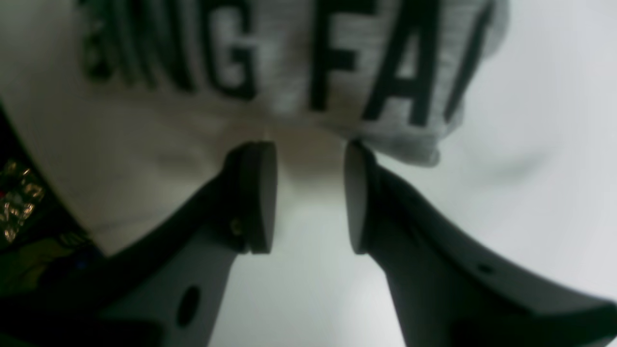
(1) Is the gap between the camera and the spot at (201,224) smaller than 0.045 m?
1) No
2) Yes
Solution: 1
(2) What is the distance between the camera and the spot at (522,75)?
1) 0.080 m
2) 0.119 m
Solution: 2
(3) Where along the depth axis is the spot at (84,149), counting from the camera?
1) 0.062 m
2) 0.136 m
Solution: 2
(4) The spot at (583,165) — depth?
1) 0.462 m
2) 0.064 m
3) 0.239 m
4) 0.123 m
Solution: 4
